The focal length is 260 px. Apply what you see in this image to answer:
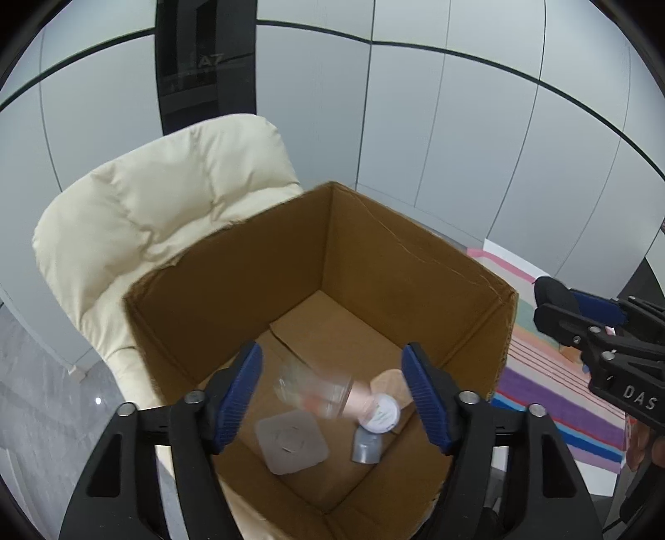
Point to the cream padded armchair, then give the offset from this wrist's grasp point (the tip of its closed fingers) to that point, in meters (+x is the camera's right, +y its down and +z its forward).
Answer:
(158, 208), offset (-0.283, -0.154, 0.206)

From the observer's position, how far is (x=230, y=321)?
319mm

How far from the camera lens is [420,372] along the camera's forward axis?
0.089m

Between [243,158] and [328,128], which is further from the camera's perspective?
[328,128]

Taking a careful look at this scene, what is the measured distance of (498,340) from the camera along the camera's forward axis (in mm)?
199

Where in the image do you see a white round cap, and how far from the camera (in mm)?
(376,409), 301 mm

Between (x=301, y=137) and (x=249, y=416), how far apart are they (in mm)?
1130

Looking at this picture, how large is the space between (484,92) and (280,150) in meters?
1.073

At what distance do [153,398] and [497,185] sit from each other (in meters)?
1.449

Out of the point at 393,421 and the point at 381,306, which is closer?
the point at 393,421

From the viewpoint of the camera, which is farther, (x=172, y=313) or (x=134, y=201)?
(x=134, y=201)

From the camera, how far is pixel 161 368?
184 millimetres

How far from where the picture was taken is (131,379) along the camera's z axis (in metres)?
0.227

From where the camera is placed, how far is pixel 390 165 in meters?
1.380

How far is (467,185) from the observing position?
3.724 ft

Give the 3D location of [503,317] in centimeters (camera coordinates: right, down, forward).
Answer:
(18.1, 3.8, 22.1)

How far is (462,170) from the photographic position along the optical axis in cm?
110.3

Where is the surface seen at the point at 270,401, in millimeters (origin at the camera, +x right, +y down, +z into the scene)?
(-87, 172, 329)

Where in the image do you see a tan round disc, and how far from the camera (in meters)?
[389,384], 0.341 meters

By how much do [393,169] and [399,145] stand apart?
0.160 meters

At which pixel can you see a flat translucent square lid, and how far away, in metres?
(291, 443), 0.269 metres

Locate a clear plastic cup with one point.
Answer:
(314,389)
